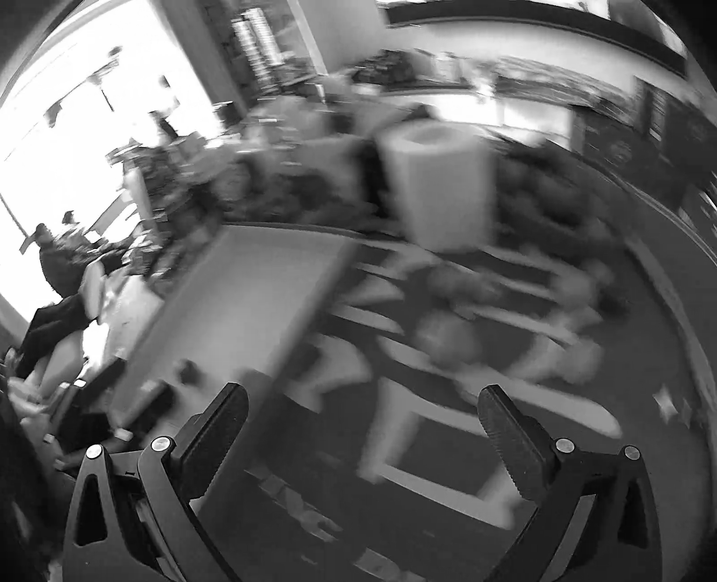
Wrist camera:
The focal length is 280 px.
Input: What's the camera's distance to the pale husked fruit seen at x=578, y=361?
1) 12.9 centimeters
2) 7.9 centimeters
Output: 1) 12.9 centimeters
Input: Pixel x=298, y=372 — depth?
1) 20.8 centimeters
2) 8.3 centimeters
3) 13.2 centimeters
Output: 1) 20.8 centimeters
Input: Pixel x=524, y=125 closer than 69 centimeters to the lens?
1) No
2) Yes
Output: 1) No
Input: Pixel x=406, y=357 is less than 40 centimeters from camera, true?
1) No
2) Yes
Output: 2) Yes
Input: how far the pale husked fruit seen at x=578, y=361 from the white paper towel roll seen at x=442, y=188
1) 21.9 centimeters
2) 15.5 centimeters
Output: 2) 15.5 centimeters
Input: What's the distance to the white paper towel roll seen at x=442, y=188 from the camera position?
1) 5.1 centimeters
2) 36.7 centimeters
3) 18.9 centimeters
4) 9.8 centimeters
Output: 3) 18.9 centimeters
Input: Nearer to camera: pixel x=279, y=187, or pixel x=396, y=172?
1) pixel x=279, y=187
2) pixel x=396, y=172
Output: 2) pixel x=396, y=172
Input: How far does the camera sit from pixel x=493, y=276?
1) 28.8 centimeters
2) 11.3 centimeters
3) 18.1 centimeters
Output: 3) 18.1 centimeters
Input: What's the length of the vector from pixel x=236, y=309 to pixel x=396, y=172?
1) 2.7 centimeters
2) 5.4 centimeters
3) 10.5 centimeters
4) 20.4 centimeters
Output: 4) 20.4 centimeters
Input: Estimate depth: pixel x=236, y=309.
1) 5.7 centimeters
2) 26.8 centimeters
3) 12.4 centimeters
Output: 2) 26.8 centimeters
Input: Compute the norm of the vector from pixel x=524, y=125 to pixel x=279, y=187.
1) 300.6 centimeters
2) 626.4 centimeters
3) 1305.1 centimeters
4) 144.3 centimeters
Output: 4) 144.3 centimeters
